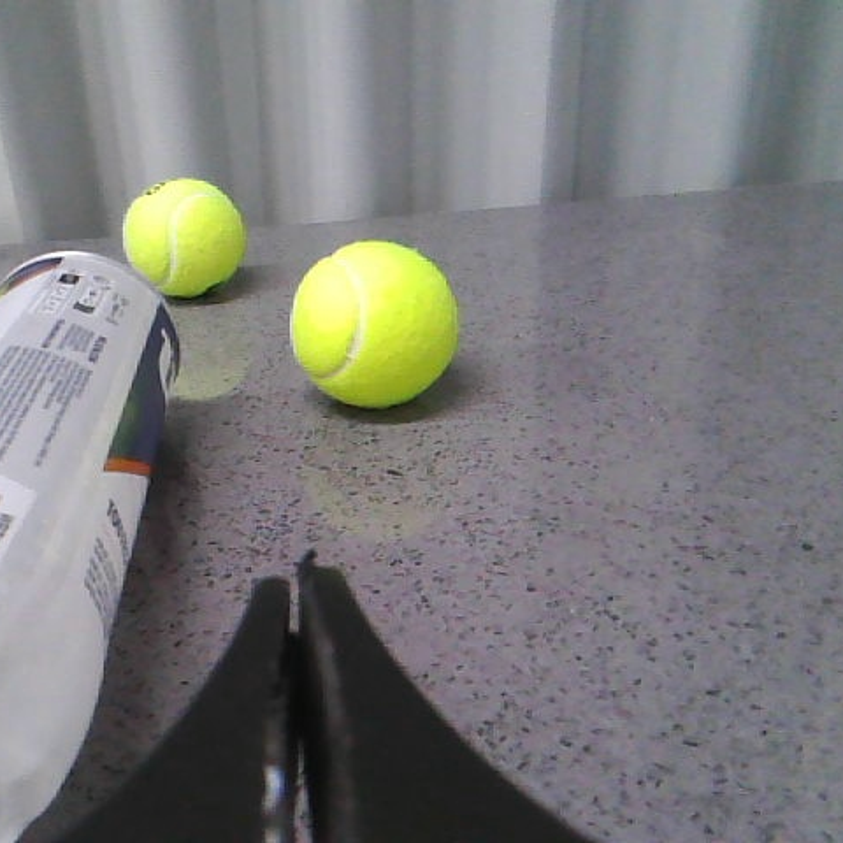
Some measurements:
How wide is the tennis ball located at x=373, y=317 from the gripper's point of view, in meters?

0.064 m

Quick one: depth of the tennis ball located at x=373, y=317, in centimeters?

31.3 cm

